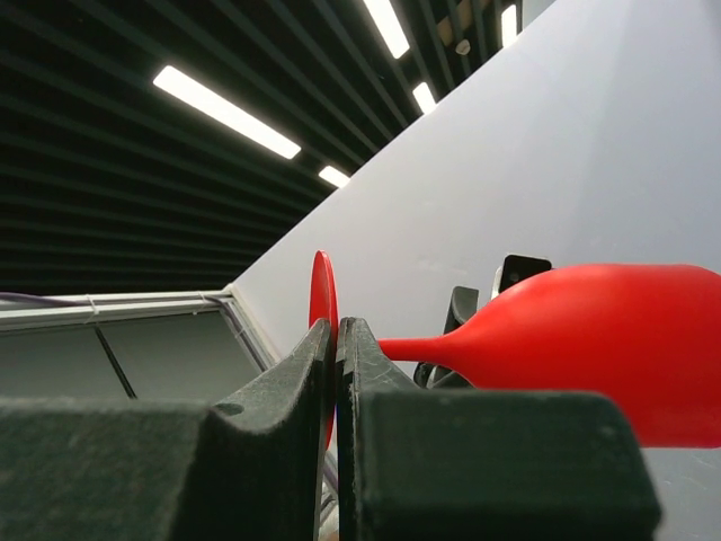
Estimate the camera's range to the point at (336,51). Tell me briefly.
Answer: The point at (336,51) sits 2300 mm from the camera.
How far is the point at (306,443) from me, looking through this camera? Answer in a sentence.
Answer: From the lens, the point at (306,443) is about 80 mm away.
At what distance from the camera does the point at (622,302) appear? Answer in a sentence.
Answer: Along the camera's viewing axis, the point at (622,302) is 162 mm out.
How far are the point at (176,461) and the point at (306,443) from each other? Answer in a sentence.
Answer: In the real scene, the point at (176,461) and the point at (306,443) are separated by 52 mm, point to point.
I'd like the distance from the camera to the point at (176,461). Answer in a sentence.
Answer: By my estimate, the point at (176,461) is 31 mm from the camera.
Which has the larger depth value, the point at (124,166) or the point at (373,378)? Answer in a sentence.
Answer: Out of the point at (124,166) and the point at (373,378), the one further from the camera is the point at (124,166).
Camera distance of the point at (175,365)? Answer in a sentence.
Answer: The estimated depth of the point at (175,365) from the camera is 3404 mm.
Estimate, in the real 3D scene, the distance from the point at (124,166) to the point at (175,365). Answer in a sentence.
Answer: Between the point at (124,166) and the point at (175,365), the distance is 1807 mm.
